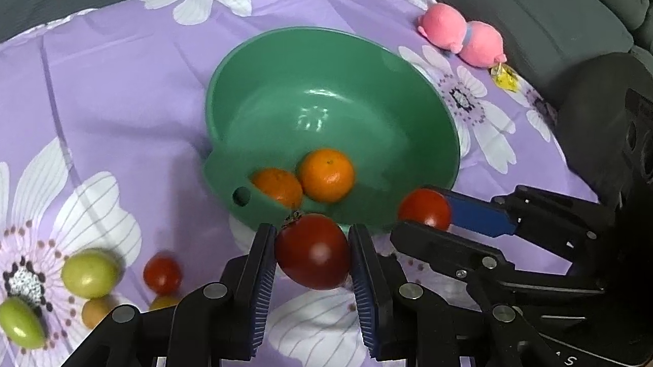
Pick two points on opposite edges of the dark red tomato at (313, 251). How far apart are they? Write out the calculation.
Real size ≈ 2.8 cm
Edge pixels: (313, 213), (313, 289)
Size in pixels = 289 - 213 = 76 px
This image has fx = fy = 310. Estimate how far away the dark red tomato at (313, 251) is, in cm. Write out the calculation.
Depth = focal length × real size / size in pixels = 310 × 2.8 / 76 = 11.4 cm
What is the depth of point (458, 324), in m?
0.067
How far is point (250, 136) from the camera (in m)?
0.279
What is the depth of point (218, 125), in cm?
21.6
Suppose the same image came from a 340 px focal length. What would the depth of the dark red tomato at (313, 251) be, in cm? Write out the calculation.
Depth = focal length × real size / size in pixels = 340 × 2.8 / 76 = 12.5 cm
